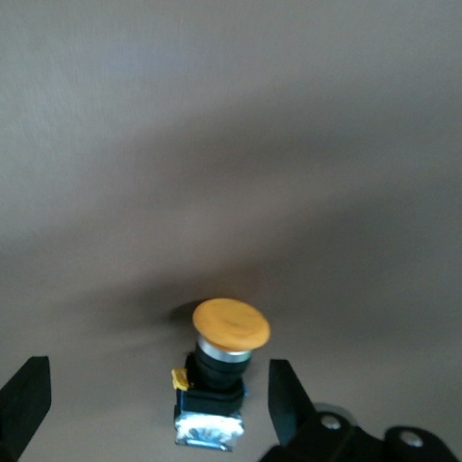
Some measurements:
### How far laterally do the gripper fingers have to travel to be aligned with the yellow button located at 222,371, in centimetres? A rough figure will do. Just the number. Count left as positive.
-3

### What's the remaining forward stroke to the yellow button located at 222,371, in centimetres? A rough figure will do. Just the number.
2

